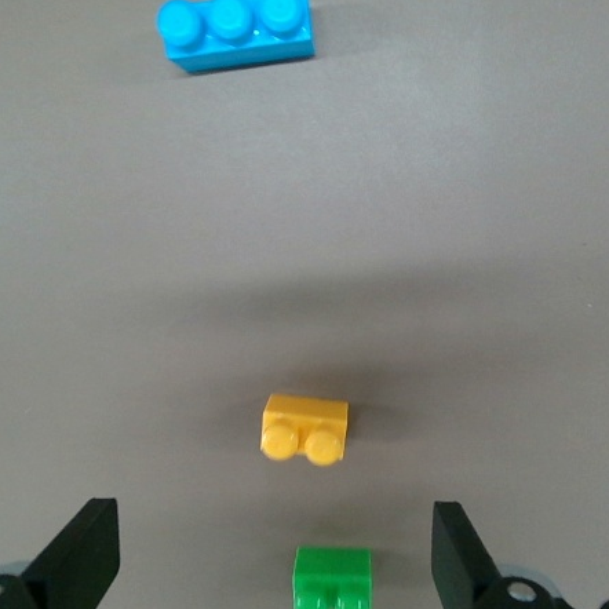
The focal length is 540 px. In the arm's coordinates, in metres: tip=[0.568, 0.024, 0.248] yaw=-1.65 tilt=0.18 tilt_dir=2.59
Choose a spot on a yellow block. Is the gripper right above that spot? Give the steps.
Yellow block: pixel (305, 427)
Where the gripper would land: (324, 311)
Offset right in the image ≈ -0.014 m
Offset up in the image ≈ -0.078 m
Image right, in the arm's axes = (cos(yaw), sin(yaw)) = (cos(-1.65), sin(-1.65)) = (-0.079, -0.997)
Image up, in the arm's axes = (-sin(yaw), cos(yaw)) = (0.997, -0.079)
Move = offset right × image right + offset up × image up = -0.014 × (-0.079, -0.997) + (-0.078) × (0.997, -0.079) = (-0.077, 0.020) m
Target = tip + move = (0.568, 0.024) + (-0.077, 0.020) = (0.491, 0.044) m
Length of the move = √((-0.077)² + 0.020²) = 0.080 m
Lined up (within 0.02 m)? 0.080 ≥ 0.02, so no
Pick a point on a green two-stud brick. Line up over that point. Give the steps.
Green two-stud brick: pixel (334, 584)
Where the gripper would land: (324, 311)
Offset right in the image ≈ 0.007 m
Offset up in the image ≈ -0.212 m
Image right, in the arm's axes = (cos(yaw), sin(yaw)) = (cos(-1.65), sin(-1.65)) = (-0.079, -0.997)
Image up, in the arm's axes = (-sin(yaw), cos(yaw)) = (0.997, -0.079)
Move = offset right × image right + offset up × image up = 0.007 × (-0.079, -0.997) + (-0.212) × (0.997, -0.079) = (-0.212, 0.010) m
Target = tip + move = (0.568, 0.024) + (-0.212, 0.010) = (0.356, 0.034) m
Length of the move = √((-0.212)² + 0.010²) = 0.212 m
Lined up before moving (within 0.02 m)? 0.212 ≥ 0.02, so no
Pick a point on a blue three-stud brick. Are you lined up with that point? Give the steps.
Blue three-stud brick: pixel (236, 28)
Where the gripper would land: (324, 311)
Offset right in the image ≈ -0.049 m
Offset up in the image ≈ 0.192 m
Image right, in the arm's axes = (cos(yaw), sin(yaw)) = (cos(-1.65), sin(-1.65)) = (-0.079, -0.997)
Image up, in the arm's axes = (-sin(yaw), cos(yaw)) = (0.997, -0.079)
Move = offset right × image right + offset up × image up = -0.049 × (-0.079, -0.997) + 0.192 × (0.997, -0.079) = (0.195, 0.034) m
Target = tip + move = (0.568, 0.024) + (0.195, 0.034) = (0.763, 0.058) m
Length of the move = √(0.195² + 0.034²) = 0.198 m
Lined up (within 0.02 m)? 0.198 ≥ 0.02, so no
